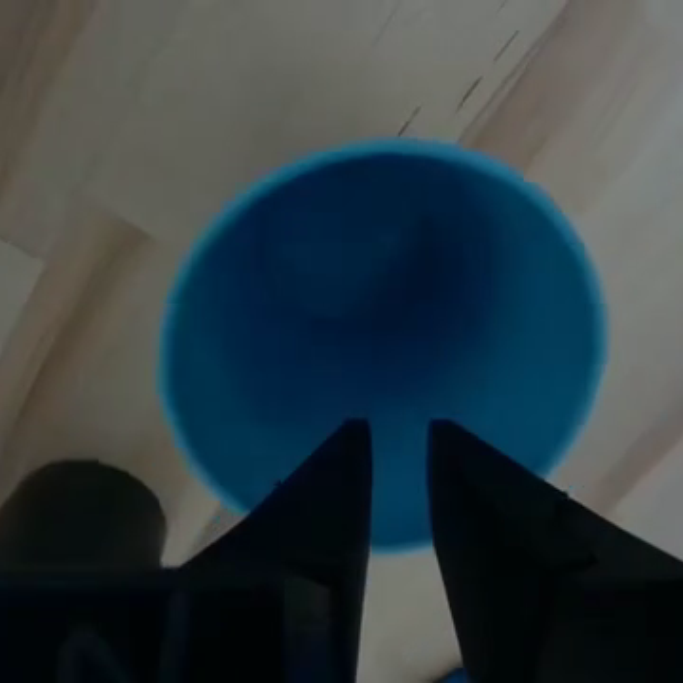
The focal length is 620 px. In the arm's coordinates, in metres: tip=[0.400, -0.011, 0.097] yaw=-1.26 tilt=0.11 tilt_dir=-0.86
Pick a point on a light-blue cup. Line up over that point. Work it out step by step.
Light-blue cup: pixel (386, 300)
Spot straight below the gripper: (346, 316)
Gap right in the picture ≈ 0.013 m
Gap up in the picture ≈ 0.005 m
Picture right, in the arm's axes = (cos(yaw), sin(yaw)) = (cos(-1.26), sin(-1.26)) = (0.306, -0.952)
Picture up, in the arm's axes = (-sin(yaw), cos(yaw)) = (0.952, 0.306)
Move = gap right × picture right + gap up × picture up = 0.013 × (0.306, -0.952) + 0.005 × (0.952, 0.306) = (0.009, -0.011) m
New position = tip + move = (0.400, -0.011) + (0.009, -0.011) = (0.409, -0.022) m
Length of the move = √(0.009² + (-0.011)²) = 0.014 m
Lined up before the move (within 0.02 m)? 0.014 < 0.02, so yes
